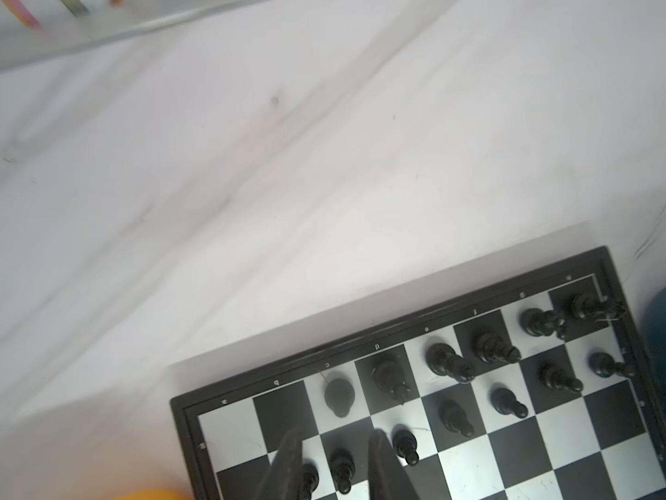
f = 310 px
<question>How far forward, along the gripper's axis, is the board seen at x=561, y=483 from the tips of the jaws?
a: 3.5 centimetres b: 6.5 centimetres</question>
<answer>b</answer>
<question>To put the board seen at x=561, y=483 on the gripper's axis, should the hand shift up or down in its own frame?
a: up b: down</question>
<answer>b</answer>
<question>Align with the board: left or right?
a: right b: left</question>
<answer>a</answer>
